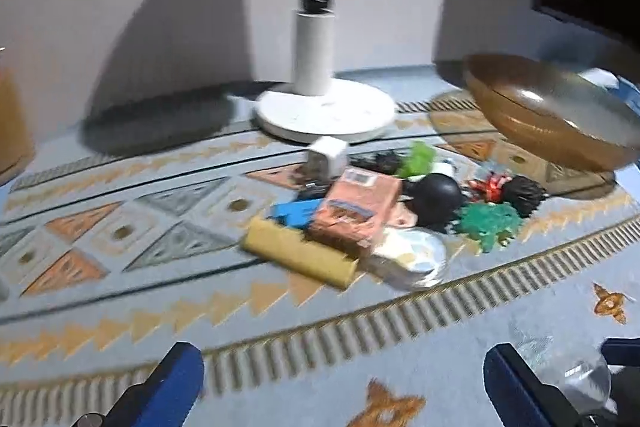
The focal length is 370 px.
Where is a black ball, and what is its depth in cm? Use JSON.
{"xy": [435, 196], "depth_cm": 26.3}
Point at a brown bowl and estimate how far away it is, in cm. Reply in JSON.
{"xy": [569, 134], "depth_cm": 28.3}
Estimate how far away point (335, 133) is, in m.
0.343
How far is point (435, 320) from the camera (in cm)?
21.8
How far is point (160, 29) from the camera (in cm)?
34.9
